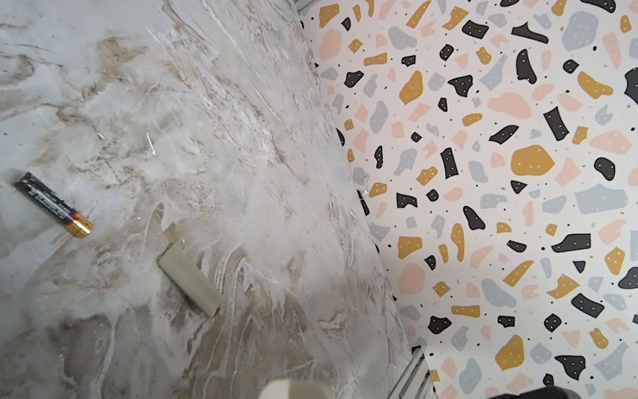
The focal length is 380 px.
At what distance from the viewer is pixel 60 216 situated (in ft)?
0.691

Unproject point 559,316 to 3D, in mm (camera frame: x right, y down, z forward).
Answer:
(413, 190, 666)

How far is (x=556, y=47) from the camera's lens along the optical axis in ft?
2.257

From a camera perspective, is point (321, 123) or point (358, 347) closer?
point (358, 347)

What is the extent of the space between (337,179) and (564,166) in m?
0.394

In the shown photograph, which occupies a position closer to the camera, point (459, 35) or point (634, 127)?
point (634, 127)

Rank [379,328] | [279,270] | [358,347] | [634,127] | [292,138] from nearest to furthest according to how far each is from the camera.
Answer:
[279,270] < [358,347] < [292,138] < [379,328] < [634,127]

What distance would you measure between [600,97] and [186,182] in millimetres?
690

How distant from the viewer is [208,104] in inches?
15.53

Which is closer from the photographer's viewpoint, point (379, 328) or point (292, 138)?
point (292, 138)

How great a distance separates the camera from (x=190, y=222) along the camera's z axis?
310 mm

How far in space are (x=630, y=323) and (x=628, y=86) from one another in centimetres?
36.0

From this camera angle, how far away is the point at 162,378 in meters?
0.237

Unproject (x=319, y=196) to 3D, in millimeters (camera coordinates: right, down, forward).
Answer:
(-1, -2, 565)

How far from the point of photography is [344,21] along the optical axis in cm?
83.9

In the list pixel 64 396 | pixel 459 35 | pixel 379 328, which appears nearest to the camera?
pixel 64 396

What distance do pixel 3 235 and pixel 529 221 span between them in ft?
2.403

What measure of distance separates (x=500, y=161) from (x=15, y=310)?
28.53 inches

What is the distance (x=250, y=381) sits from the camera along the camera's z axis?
0.304 metres

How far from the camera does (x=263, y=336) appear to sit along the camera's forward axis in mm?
339

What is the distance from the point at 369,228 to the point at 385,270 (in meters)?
0.099

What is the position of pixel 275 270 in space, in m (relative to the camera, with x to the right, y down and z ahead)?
(-0.046, 0.070, 0.394)

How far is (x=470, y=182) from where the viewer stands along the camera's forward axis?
731 mm
